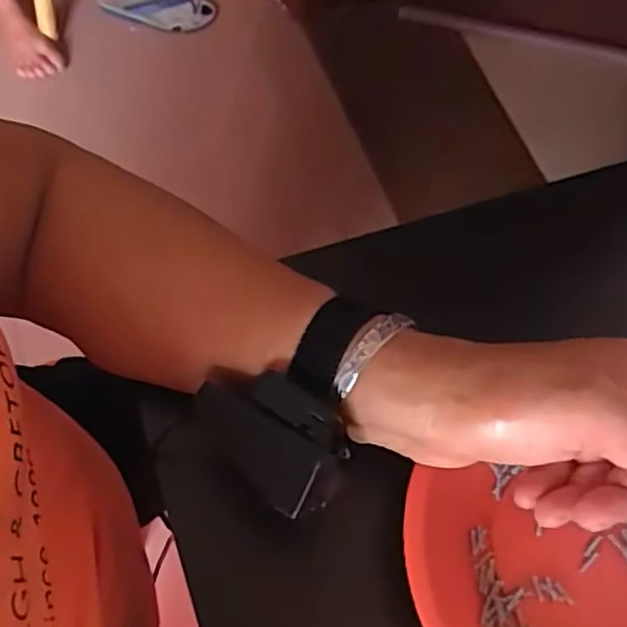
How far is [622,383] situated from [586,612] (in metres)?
0.131

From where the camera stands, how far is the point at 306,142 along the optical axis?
1649 millimetres

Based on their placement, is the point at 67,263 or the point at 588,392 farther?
the point at 67,263

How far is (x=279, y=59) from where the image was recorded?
1.589m

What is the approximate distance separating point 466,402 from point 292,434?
0.214ft

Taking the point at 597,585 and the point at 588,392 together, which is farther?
the point at 597,585

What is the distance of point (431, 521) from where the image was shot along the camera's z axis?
32.5 centimetres

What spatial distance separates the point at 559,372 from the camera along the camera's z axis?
0.254m

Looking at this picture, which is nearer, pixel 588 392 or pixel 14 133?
pixel 588 392

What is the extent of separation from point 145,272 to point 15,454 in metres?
0.099

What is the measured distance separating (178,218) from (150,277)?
3.8 cm

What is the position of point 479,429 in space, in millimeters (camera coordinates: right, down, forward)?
(58, 44, 258)

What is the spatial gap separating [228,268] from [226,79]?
1384 millimetres

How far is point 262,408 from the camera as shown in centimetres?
27.5

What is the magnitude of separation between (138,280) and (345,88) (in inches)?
62.72

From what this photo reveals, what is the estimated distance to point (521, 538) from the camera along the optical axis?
13.16 inches

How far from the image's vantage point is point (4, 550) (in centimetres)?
23.8

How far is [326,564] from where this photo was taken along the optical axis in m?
0.374

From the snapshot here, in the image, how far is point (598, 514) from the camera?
287mm

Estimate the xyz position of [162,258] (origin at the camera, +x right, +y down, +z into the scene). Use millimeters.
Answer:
(-70, -23, 312)

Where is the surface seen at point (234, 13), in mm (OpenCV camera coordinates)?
(-186, -619, 1562)
